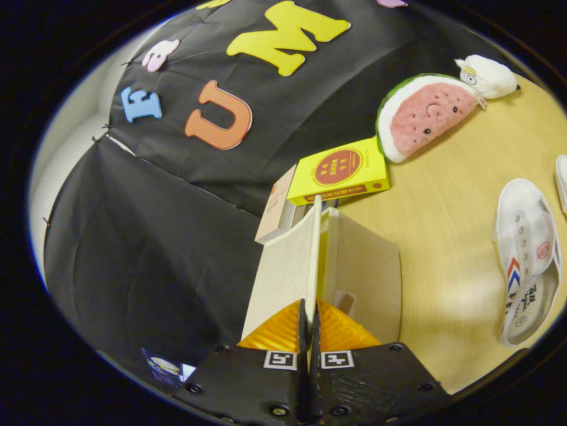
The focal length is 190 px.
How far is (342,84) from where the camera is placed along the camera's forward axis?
0.466 m

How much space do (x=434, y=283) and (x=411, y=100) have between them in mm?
366

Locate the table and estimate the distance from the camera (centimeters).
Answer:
(449, 195), 22.1 centimeters

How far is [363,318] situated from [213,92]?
0.908m

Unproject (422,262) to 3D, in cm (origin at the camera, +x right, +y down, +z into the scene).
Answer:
(19.9, 8.4, 21.5)

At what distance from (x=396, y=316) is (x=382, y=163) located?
0.341m

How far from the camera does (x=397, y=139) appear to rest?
302mm

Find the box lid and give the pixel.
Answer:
[290,266]

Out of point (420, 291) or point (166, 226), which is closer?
point (420, 291)

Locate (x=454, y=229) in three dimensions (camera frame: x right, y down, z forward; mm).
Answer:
(243, 26, 190)

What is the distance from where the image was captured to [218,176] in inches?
36.96

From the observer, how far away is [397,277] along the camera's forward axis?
0.227 meters

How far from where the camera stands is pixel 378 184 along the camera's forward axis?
35.4cm

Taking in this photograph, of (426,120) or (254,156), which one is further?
(254,156)

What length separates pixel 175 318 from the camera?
0.709 m

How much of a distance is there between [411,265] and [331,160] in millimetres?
359

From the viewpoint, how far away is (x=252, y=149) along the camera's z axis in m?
0.780

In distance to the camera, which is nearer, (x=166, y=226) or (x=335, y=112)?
(x=335, y=112)

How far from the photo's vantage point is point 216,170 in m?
0.916
